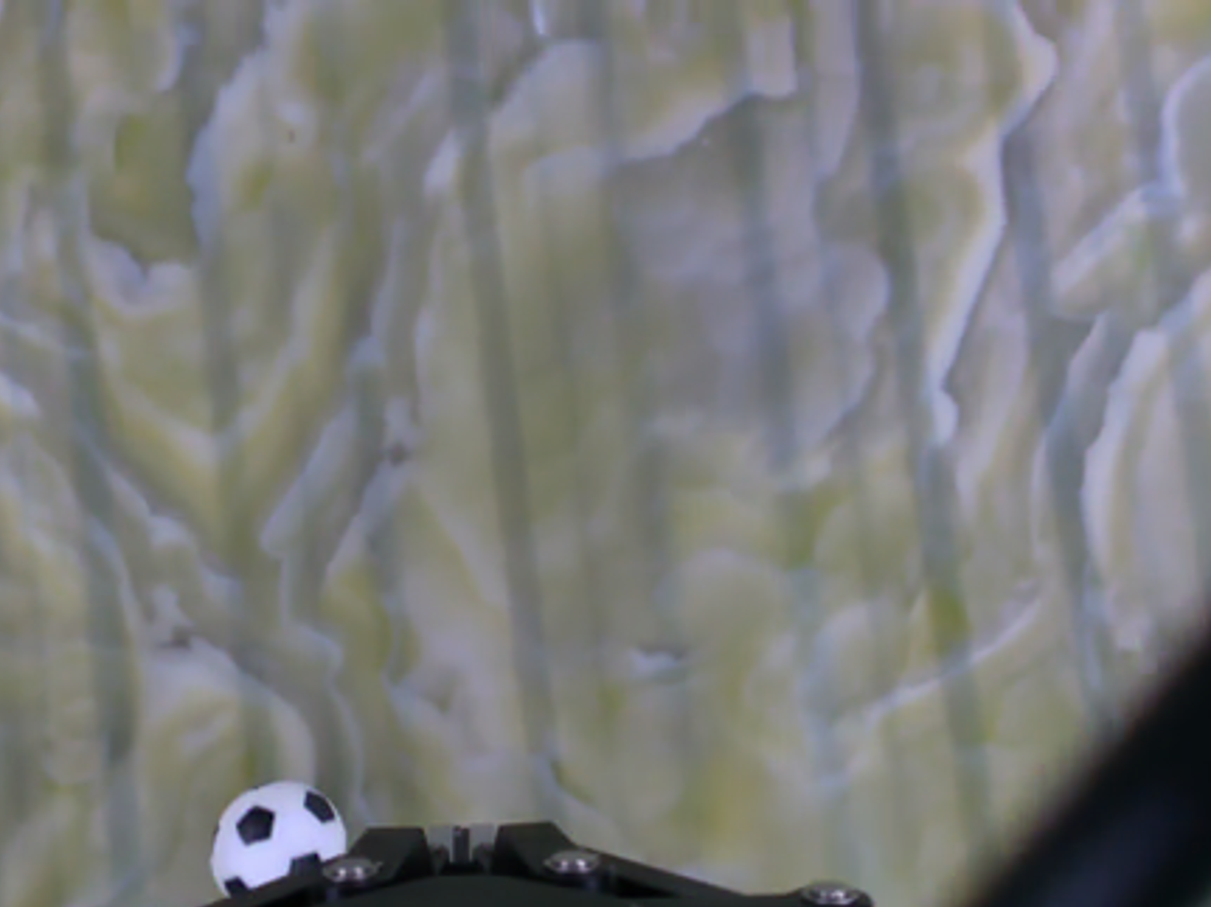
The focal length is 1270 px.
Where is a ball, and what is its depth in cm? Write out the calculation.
Location: (282, 832)
Edges: (211, 853), (337, 811)
Span in the image = sqrt((337 - 211)^2 + (853 - 811)^2) = 133 px
Actual span: about 3.4 cm
Depth = focal length * actual span / span in the image = 1270 * 3.4 / 133 = 32.5 cm
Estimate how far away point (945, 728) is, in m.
0.363
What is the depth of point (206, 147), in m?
0.373
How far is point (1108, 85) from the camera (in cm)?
37.9
